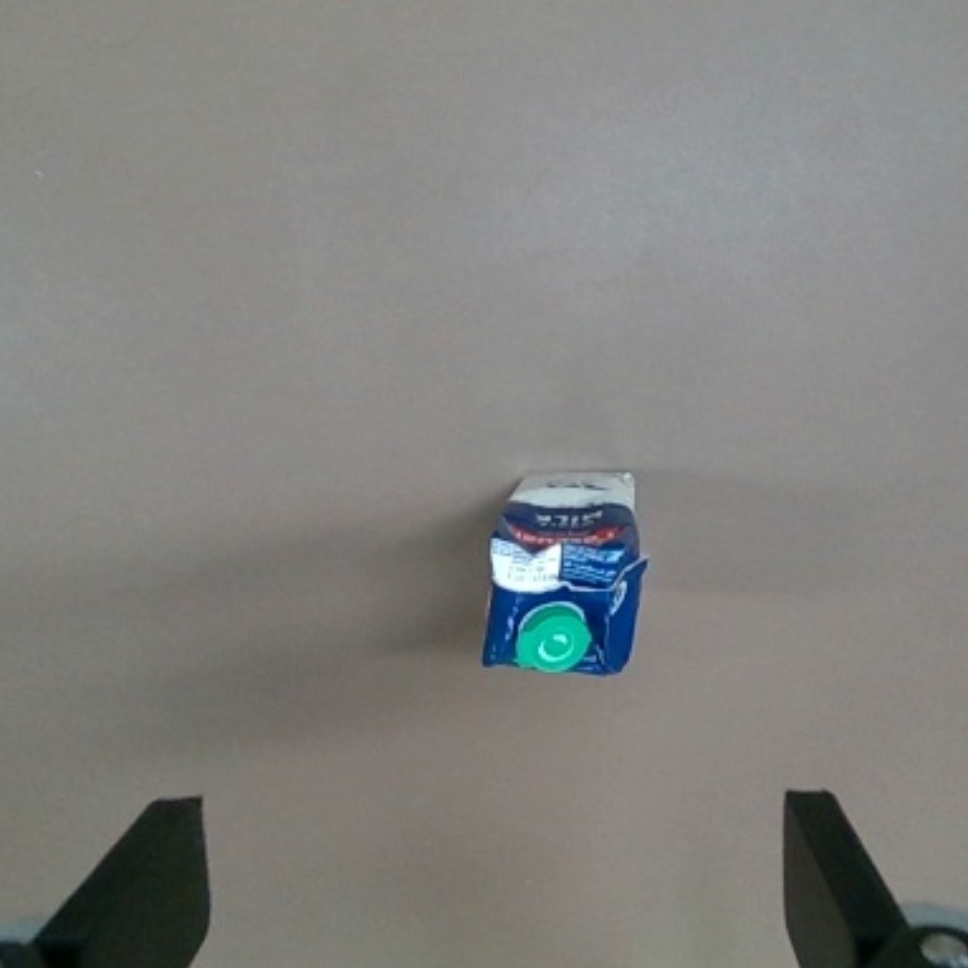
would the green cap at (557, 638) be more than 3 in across No
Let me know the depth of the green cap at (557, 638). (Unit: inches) Close to 18 in.
